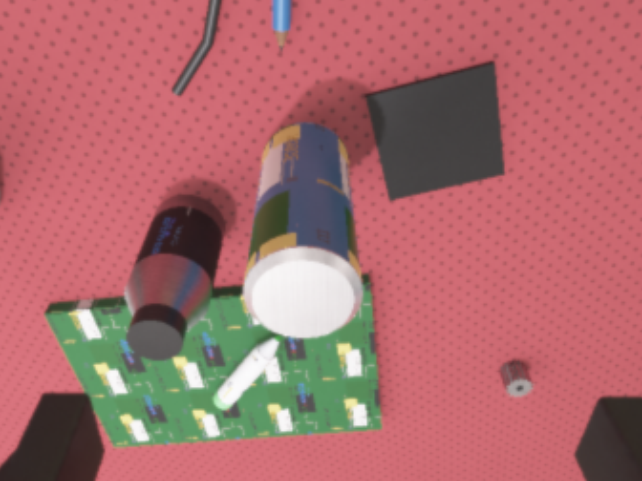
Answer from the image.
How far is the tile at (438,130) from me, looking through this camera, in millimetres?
Approximately 348 millimetres.

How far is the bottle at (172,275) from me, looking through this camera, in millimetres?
Approximately 313 millimetres.

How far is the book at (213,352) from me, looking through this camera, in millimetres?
Approximately 444 millimetres.

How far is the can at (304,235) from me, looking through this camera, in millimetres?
Approximately 248 millimetres.

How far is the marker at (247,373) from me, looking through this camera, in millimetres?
Approximately 436 millimetres.

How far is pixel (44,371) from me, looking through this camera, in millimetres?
Approximately 474 millimetres.

